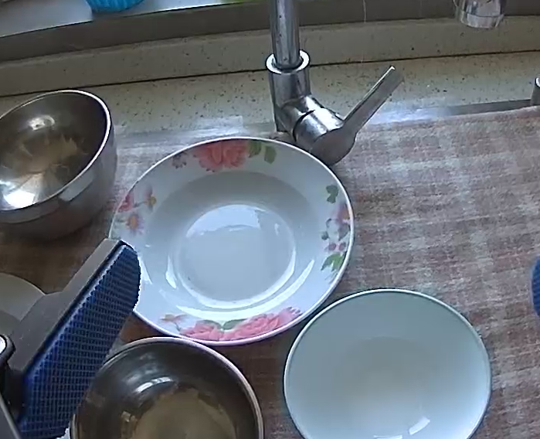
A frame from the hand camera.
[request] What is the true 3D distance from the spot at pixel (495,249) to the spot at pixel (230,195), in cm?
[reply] roughly 21.4cm
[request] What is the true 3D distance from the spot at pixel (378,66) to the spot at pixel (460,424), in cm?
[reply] roughly 42.1cm
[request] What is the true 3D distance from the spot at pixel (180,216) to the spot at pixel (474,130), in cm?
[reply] roughly 27.4cm
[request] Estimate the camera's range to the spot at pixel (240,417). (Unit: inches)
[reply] roughly 10.4in
